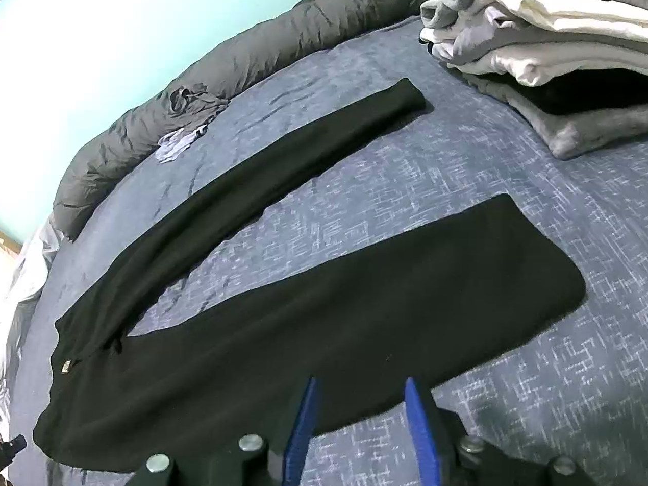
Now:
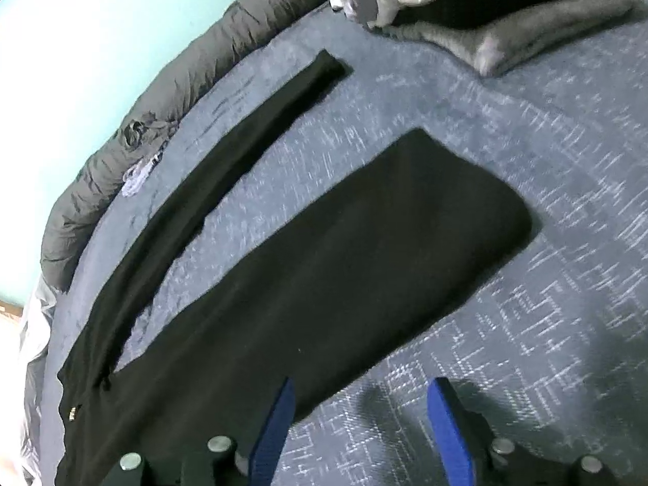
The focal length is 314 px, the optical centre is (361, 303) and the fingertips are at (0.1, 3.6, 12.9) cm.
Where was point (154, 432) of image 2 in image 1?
[179, 412]
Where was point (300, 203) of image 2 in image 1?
[383, 225]
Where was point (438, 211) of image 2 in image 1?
[519, 270]
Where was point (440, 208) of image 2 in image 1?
[520, 267]
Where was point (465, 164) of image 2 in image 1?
[542, 237]
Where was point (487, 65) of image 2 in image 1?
[560, 148]
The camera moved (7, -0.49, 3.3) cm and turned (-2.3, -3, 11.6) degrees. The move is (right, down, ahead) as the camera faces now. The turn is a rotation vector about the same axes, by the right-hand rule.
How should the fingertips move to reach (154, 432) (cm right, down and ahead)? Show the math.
In image 1: (179, 412)
Lens distortion: too large to triangulate
Estimated depth ≈ 22.8 cm
Right of the camera ≈ -19.3 cm
Down from the camera ≈ 12.1 cm
Offset = (right, down, depth) - fingertips = (-19.3, 12.1, 22.8) - (0.1, 3.6, 12.9) = (-19.4, 8.5, 9.9) cm
Between the fingers? no
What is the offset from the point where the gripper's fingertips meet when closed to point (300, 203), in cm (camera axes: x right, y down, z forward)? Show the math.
In image 1: (383, 225)
Lens distortion: small
Corrected for the turn = (383, 225) rotated by (2.3, 3, -11.6) degrees = (382, 207)
Disparity in x = 382 - 300 = 82 px
Pixels from centre = 382 - 361 = 21 px
Depth = (focal length * move right - pixels from centre * move ahead) / disparity = (314 * 7 - 21 * 3.3) / 82 = (2198 - 69.3) / 82 = 2128.7 / 82 = 26.0 cm
Right of the camera ≈ -5.3 cm
Down from the camera ≈ -8.6 cm
Offset = (right, down, depth) - fingertips = (-5.3, -8.6, 26.0) - (0.1, 3.6, 12.9) = (-5.4, -12.2, 13.1) cm
Between the fingers? no
